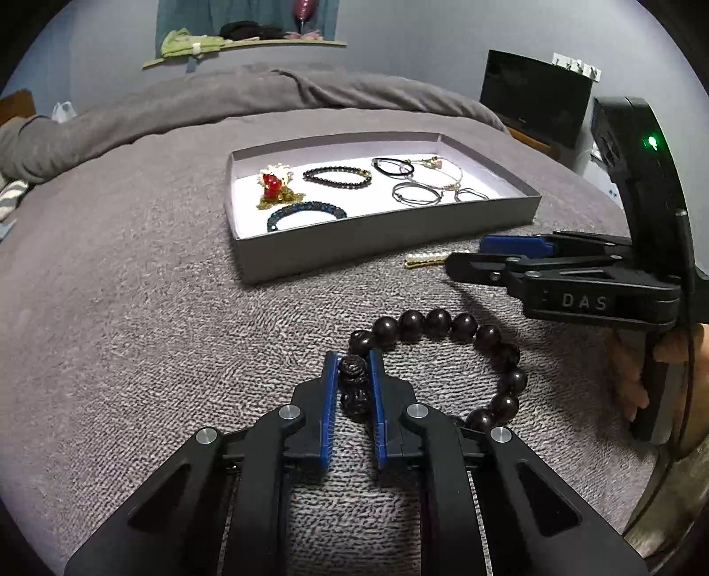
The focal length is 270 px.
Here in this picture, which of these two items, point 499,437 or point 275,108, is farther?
point 275,108

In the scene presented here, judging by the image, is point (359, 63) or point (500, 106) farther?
point (359, 63)

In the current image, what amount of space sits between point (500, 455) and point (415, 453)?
0.078 feet

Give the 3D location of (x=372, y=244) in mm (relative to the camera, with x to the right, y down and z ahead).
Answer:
(12, -32, 180)

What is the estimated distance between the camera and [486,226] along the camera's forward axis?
0.712 feet

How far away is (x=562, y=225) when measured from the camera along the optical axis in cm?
25.6

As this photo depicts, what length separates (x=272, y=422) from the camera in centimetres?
7.1

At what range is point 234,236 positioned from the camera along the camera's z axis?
143 millimetres

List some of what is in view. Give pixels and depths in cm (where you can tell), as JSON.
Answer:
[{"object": "dark wooden bead bracelet", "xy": [439, 321]}, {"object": "tray", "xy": [377, 246], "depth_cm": 18.2}, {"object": "dark TV", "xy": [539, 102], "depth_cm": 95.0}]

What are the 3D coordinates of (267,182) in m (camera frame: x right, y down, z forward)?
(-0.080, -0.103, 0.230)

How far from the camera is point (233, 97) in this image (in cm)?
50.6

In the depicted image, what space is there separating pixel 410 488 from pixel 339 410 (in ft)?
0.150

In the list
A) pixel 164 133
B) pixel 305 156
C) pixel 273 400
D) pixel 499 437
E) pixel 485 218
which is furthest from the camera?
pixel 164 133

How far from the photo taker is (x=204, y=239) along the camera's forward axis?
0.195 meters

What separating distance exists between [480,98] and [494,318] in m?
1.861

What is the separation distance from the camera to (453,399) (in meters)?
0.116

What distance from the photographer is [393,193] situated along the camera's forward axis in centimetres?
25.5

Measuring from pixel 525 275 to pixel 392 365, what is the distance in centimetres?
7.5
